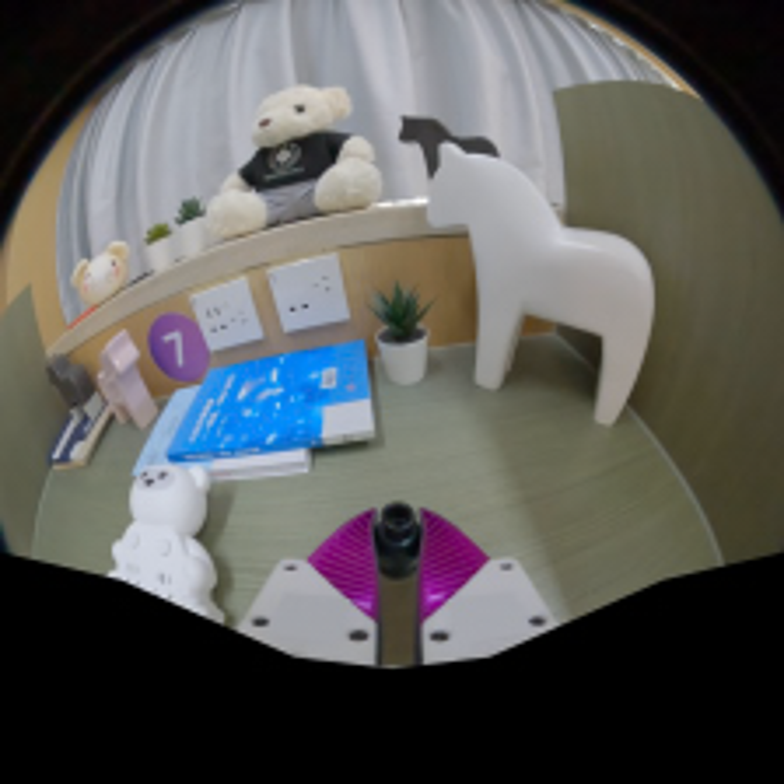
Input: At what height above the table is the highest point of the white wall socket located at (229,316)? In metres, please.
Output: Approximately 0.136 m
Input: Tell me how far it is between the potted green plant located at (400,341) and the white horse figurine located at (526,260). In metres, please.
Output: Approximately 0.175 m
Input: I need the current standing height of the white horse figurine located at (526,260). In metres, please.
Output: Approximately 0.239 m
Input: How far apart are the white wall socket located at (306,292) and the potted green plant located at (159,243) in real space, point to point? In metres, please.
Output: Approximately 0.346 m
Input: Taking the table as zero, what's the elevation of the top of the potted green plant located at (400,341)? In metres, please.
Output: Approximately 0.098 m
